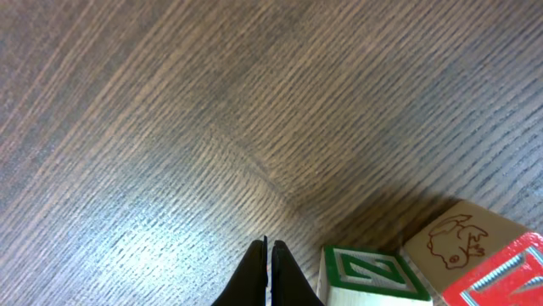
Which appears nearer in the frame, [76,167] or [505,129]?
[505,129]

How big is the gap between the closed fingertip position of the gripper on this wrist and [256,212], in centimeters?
2.0

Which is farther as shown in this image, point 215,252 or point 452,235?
point 215,252

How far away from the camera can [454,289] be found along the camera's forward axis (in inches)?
2.95

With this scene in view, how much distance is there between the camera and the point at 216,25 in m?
0.106

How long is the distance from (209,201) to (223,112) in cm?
3.7

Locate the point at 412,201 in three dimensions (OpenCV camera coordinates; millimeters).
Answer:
(54, 19, 103)

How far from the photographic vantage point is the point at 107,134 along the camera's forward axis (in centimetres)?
11.6

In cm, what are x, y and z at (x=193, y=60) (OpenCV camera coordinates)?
(-3.0, -3.6, 10.8)

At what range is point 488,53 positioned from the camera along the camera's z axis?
0.094 m

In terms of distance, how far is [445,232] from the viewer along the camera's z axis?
0.092m

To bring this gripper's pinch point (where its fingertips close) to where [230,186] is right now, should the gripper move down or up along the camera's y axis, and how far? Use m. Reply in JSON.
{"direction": "up", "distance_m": 0.021}

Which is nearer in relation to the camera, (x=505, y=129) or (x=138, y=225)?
(x=505, y=129)

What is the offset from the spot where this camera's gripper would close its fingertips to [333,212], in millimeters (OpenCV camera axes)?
(26, -11, 13)

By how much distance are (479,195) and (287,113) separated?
0.253ft

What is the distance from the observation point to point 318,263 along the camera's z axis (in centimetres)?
11.1

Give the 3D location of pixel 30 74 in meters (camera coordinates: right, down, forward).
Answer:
(-0.104, -0.034, 0.118)

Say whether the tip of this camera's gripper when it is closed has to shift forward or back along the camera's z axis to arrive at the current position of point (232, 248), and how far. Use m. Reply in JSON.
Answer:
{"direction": "forward", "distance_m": 0.020}

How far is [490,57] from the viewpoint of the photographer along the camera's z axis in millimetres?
95

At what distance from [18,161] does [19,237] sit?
0.036 metres

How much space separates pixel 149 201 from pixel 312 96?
3.17 inches

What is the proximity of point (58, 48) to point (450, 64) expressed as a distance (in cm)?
15.5

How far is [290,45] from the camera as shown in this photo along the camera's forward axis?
103mm

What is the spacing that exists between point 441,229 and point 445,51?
0.205 ft

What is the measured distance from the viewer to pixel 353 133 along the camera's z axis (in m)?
0.103
